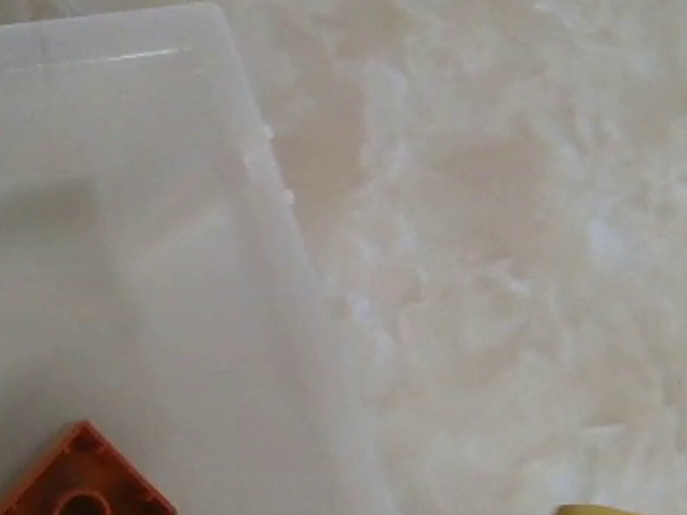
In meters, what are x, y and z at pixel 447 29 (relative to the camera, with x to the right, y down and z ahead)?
(0.038, -0.084, 0.306)

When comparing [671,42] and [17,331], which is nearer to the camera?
[17,331]

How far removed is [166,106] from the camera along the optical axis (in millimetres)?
167

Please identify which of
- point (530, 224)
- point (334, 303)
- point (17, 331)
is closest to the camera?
point (17, 331)

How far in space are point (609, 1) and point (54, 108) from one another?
0.907 ft

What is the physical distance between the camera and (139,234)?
204 millimetres

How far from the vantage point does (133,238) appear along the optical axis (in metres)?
0.207

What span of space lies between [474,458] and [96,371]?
12.7cm

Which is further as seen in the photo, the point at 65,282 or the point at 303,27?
the point at 303,27

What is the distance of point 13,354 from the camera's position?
0.198 m

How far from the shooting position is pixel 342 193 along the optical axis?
0.264 m

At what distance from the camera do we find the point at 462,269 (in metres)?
0.283

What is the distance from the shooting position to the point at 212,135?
0.160m

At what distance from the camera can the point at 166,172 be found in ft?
0.591

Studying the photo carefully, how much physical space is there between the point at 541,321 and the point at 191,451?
5.49 inches

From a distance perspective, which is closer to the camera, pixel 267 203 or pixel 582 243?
pixel 267 203

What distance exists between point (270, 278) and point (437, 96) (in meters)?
0.158

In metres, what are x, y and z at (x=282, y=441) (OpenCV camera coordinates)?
(-0.013, 0.038, 0.169)

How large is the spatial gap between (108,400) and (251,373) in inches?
2.20

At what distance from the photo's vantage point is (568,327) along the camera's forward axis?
302 mm

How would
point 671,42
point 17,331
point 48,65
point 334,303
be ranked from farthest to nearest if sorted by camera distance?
1. point 671,42
2. point 334,303
3. point 17,331
4. point 48,65

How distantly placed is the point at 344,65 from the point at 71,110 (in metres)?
0.134

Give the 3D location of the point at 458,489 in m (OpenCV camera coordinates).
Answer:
(0.036, 0.073, 0.262)
